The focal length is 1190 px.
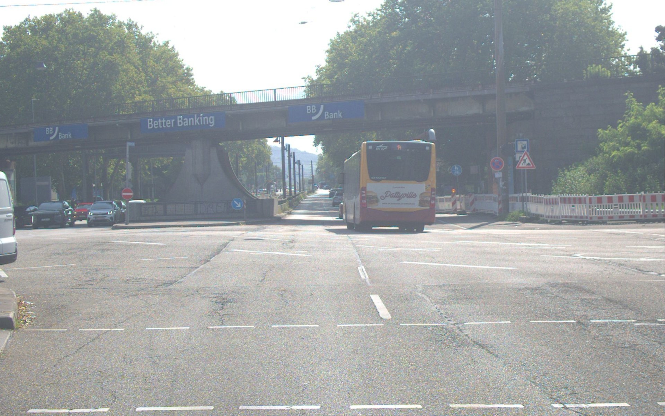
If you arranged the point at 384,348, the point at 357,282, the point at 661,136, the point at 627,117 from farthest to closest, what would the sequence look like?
the point at 627,117 > the point at 661,136 > the point at 357,282 > the point at 384,348

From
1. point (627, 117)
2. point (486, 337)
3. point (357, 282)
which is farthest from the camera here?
point (627, 117)

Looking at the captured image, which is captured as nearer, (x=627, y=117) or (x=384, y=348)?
(x=384, y=348)

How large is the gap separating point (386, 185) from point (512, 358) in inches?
1114

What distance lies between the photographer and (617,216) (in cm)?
4387

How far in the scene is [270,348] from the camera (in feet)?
37.4

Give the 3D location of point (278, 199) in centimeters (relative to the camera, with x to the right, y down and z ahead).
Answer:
(-299, -28, 6865)

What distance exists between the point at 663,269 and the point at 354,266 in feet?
18.8

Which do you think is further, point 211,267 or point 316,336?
point 211,267

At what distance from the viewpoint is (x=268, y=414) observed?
26.4ft

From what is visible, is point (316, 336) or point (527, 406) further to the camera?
point (316, 336)

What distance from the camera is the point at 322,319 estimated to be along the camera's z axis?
13935mm

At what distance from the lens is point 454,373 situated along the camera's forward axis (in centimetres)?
978

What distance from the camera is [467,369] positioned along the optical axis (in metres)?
9.91

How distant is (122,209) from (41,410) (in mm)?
61611

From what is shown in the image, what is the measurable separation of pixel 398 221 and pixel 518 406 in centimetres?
3107

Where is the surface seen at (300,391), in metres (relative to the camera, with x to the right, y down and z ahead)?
(-0.23, 1.40, 8.89)

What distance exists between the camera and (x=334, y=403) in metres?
8.49

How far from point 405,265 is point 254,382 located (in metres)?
13.9

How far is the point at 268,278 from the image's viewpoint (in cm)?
2016

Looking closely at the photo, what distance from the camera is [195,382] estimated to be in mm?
9201

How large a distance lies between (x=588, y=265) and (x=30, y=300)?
10.9 metres

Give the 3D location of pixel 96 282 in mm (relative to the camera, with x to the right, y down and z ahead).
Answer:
(-3948, 1323, 20035)
